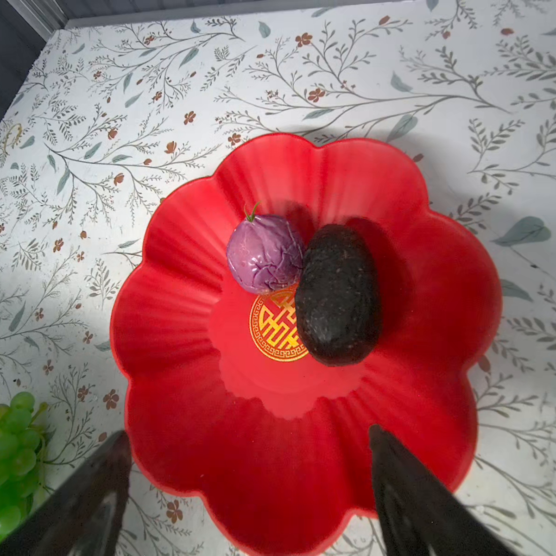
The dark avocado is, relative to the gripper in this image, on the right.
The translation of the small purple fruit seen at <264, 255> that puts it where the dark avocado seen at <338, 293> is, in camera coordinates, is 43mm right, 22mm down and 29mm back.
